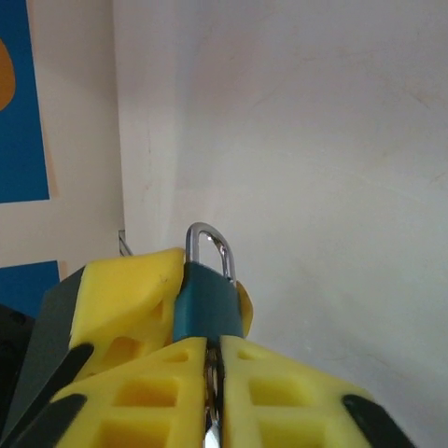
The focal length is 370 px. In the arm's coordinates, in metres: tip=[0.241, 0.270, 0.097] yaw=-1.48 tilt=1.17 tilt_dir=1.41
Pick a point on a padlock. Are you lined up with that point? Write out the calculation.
Padlock: pixel (207, 302)
Spot straight below the gripper: (441, 297)
Gap right in the image ≈ -0.011 m
Gap up in the image ≈ 0.009 m
Image right, in the arm's axes = (cos(yaw), sin(yaw)) = (cos(-1.48), sin(-1.48)) = (0.091, -0.996)
Image up, in the arm's axes = (-sin(yaw), cos(yaw)) = (0.996, 0.091)
Move = gap right × image right + gap up × image up = -0.011 × (0.091, -0.996) + 0.009 × (0.996, 0.091) = (0.008, 0.012) m
Target = tip + move = (0.241, 0.270) + (0.008, 0.012) = (0.249, 0.282) m
Length of the move = √(0.008² + 0.012²) = 0.014 m
Lined up (within 0.02 m)? 0.014 < 0.02, so yes
